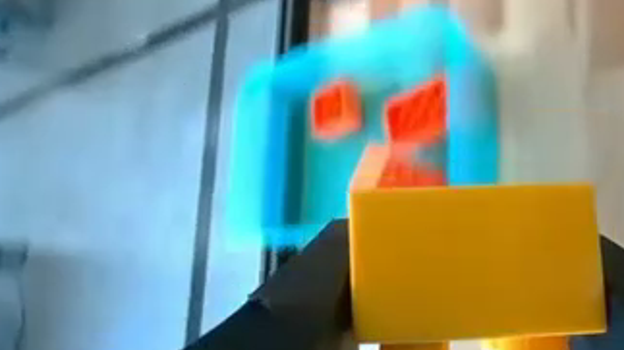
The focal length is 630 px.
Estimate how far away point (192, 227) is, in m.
2.102
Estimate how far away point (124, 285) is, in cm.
227.1
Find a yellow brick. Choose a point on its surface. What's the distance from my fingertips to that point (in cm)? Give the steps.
Where the fingertips would meet: pixel (457, 254), depth ≈ 11.0 cm
Yellow brick: pixel (476, 258), depth ≈ 7.5 cm
Forward = object depth - fingertip depth = 7.5 - 11.0 = -3.5 cm
Right of the fingertips ≈ -0.1 cm
Down from the fingertips ≈ -0.6 cm
Straight-line distance = √(forward² + right² + down²) = √((-3.5)² + (-0.1)² + (-0.6)²) = 3.6 cm
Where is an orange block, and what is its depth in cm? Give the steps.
Location: (339, 99)
Opposite edges: (333, 82), (338, 138)
Span in the image = √((338 - 333)² + (138 - 82)²) = 56 px
Physical span ≈ 4.1 cm
Distance from the camera = focal length · physical span / span in the image = 630 · 4.1 / 56 = 46.1 cm
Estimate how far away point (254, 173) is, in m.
0.455
